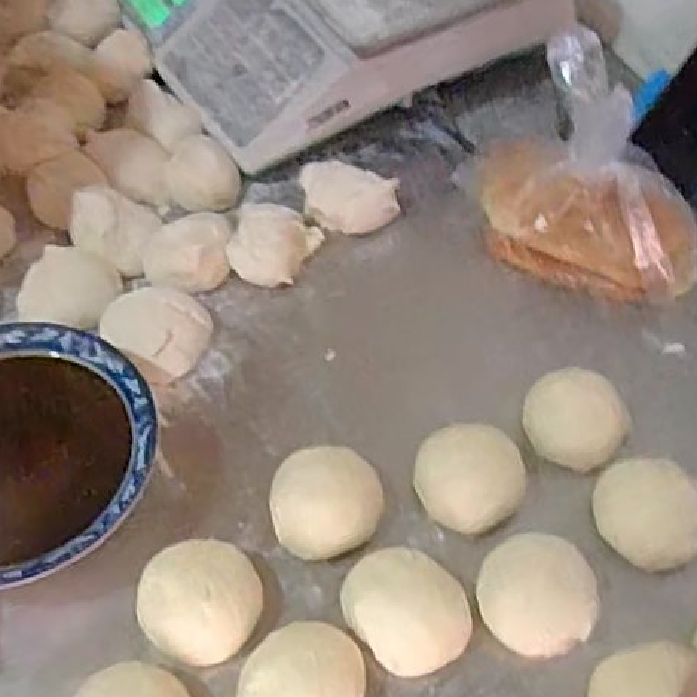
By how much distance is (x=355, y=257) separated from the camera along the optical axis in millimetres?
665

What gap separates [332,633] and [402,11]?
1.638ft

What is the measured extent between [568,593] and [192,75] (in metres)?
0.541

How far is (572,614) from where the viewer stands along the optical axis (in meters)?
0.462

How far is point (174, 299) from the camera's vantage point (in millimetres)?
597

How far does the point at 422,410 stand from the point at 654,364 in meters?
0.178

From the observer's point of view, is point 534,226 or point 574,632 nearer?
point 574,632

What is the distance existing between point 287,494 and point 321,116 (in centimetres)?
34.2

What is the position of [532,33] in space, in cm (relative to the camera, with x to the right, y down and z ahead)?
(16.5, -28.2, 74.3)

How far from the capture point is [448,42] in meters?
0.715

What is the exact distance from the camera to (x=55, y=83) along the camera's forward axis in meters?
0.736

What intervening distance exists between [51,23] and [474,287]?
0.475m

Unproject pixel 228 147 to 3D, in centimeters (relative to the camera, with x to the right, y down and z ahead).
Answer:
(-10.1, -16.9, 70.0)

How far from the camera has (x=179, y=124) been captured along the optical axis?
715mm

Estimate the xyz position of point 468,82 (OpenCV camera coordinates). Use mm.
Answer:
(111, -245, 764)

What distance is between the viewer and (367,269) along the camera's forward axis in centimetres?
65.8

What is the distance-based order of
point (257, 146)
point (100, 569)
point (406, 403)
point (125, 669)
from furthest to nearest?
point (257, 146)
point (406, 403)
point (100, 569)
point (125, 669)

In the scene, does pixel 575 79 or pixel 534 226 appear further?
pixel 534 226

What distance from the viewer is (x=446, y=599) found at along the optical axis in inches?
18.06

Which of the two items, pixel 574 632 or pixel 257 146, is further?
pixel 257 146

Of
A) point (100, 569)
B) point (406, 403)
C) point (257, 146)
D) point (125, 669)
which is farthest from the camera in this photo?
point (257, 146)

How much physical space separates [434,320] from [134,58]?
1.226 ft

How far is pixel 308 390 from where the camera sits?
0.592m
